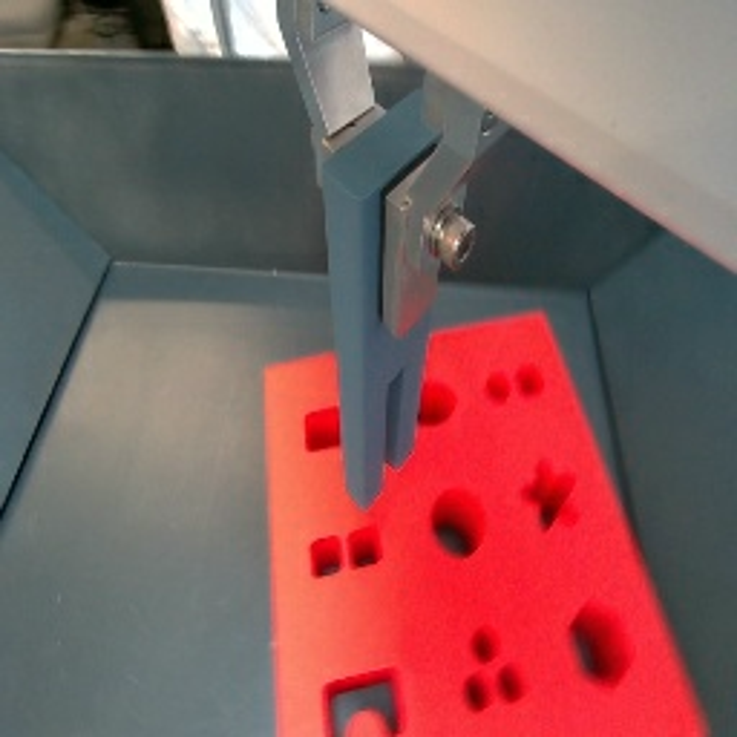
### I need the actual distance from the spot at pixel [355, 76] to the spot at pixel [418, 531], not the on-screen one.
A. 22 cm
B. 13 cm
A

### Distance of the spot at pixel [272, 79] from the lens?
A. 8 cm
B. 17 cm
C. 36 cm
C

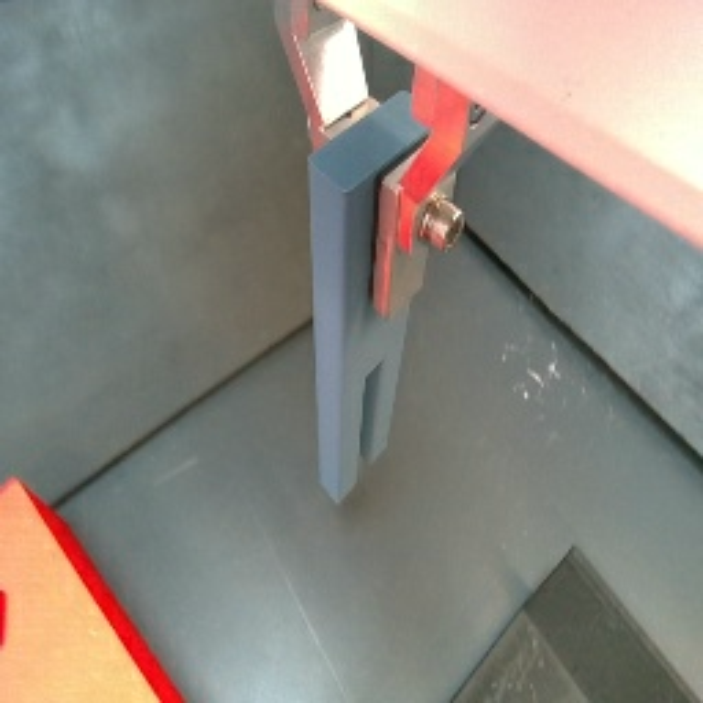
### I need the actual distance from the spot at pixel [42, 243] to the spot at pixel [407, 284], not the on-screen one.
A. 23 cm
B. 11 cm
A

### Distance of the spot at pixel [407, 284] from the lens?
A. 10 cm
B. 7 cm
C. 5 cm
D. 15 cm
D

